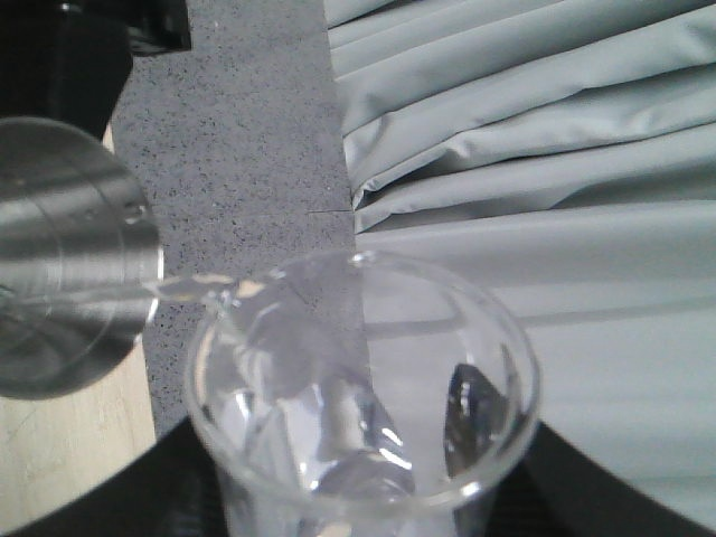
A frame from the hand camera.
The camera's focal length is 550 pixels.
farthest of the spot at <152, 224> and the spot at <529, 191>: the spot at <529, 191>
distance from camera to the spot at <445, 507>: 70 mm
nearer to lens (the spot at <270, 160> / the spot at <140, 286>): the spot at <140, 286>
